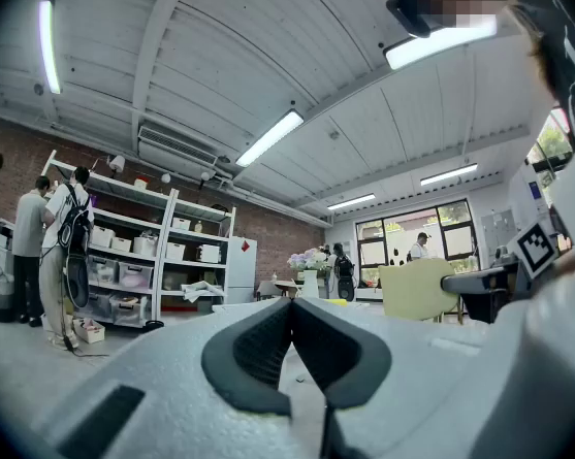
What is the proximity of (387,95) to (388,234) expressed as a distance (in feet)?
13.187

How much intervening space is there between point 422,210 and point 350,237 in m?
2.372

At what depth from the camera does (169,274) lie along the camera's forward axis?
1854mm

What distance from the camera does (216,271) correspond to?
103.14 inches

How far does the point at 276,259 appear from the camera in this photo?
3982 mm

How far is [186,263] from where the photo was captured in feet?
6.501

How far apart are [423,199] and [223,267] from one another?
5.142 metres

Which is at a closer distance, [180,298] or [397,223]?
[180,298]

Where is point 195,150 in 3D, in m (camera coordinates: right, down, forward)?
(-1.460, -1.239, 2.088)

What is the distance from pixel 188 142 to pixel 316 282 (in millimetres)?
2707

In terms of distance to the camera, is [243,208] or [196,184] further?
[243,208]

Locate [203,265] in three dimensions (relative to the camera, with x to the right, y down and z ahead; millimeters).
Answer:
(-1240, 546, 2148)

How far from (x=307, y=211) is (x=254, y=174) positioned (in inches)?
95.11

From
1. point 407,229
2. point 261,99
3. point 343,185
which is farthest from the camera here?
point 407,229

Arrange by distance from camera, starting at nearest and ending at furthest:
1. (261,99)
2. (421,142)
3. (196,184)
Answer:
1. (261,99)
2. (421,142)
3. (196,184)

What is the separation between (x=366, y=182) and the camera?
297.5cm

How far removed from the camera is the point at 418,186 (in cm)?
314.1

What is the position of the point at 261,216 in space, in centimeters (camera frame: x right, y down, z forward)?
(-64.8, -33.5, 385.7)

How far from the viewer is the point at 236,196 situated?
3228mm

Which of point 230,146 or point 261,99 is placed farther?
point 230,146

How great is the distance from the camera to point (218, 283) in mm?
2530

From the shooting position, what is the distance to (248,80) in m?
1.293

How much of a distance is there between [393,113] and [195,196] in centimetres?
356.9
